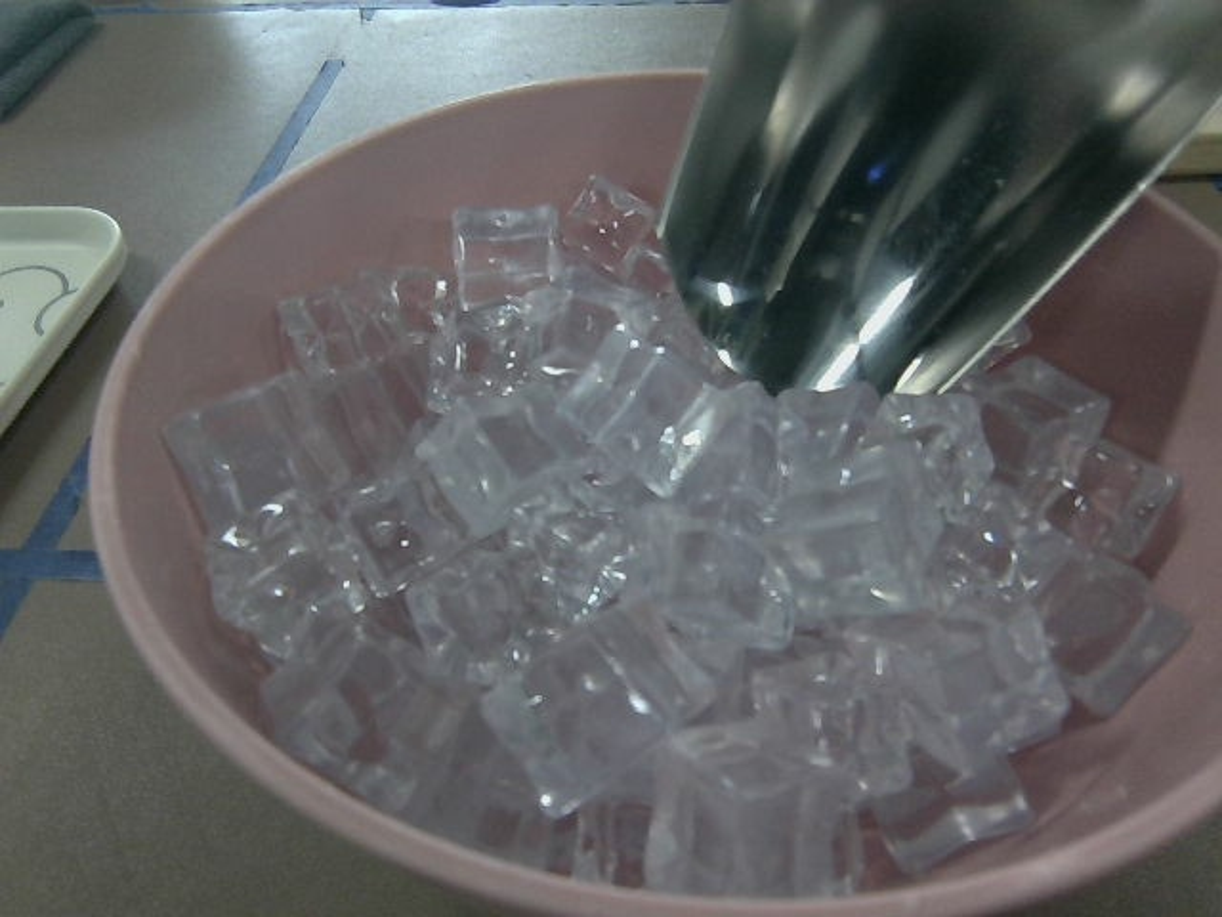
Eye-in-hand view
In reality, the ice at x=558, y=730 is 0.033 m wide.
